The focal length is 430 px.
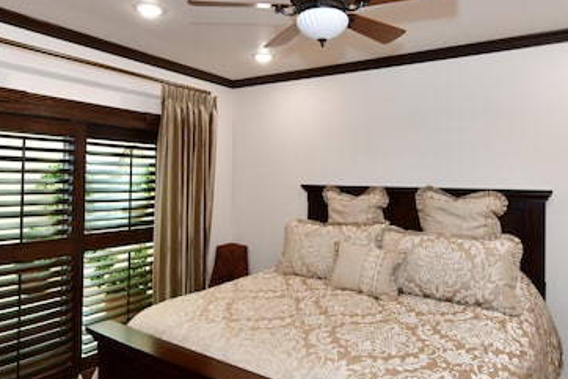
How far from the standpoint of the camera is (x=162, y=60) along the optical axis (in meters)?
3.60

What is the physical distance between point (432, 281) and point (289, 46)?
1.97 m

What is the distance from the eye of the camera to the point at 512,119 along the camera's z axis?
2.92 metres

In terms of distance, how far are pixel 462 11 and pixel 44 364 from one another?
138 inches

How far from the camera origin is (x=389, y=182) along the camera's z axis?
135 inches

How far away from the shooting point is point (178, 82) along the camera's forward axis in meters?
3.82

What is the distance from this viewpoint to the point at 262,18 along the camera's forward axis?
262 cm

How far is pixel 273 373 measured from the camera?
169 centimetres

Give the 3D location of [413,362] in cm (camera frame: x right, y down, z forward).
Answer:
(50, 66, 166)

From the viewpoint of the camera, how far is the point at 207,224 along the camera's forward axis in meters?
3.95

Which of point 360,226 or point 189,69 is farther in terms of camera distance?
point 189,69

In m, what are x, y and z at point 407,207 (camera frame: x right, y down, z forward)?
(0.96, 0.14, 3.30)

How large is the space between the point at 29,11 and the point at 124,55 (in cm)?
79

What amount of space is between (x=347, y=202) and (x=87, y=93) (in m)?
2.11

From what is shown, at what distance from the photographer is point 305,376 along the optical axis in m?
1.63

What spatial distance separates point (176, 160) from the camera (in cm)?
360

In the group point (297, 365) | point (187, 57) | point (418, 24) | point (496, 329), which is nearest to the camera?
point (297, 365)

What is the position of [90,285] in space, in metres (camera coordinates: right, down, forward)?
(-1.42, 0.71, 3.22)

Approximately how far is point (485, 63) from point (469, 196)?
3.20 feet

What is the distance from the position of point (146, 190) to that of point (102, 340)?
5.62 feet

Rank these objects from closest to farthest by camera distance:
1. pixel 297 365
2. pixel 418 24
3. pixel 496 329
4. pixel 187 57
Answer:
pixel 297 365
pixel 496 329
pixel 418 24
pixel 187 57

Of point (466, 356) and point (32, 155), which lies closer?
point (466, 356)

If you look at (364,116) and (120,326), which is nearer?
(120,326)
